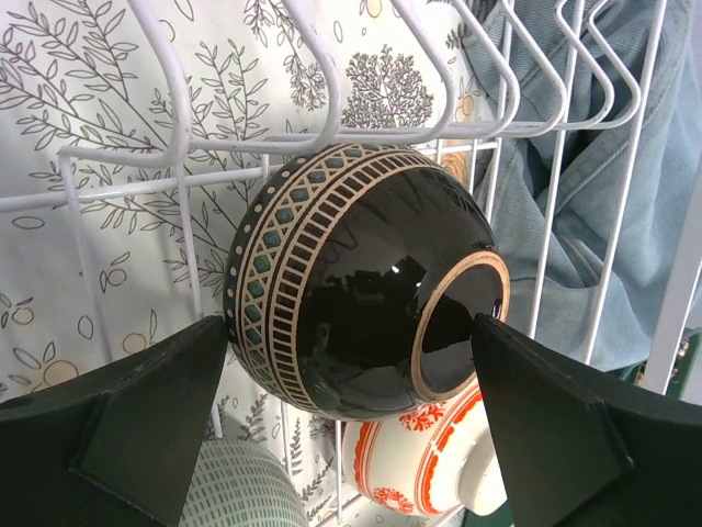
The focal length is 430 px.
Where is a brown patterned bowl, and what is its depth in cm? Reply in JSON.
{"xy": [364, 266], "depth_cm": 11.5}
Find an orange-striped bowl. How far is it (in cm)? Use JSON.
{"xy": [425, 461], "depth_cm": 19.9}
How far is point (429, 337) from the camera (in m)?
0.124
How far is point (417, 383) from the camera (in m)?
0.128
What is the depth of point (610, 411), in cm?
6.9
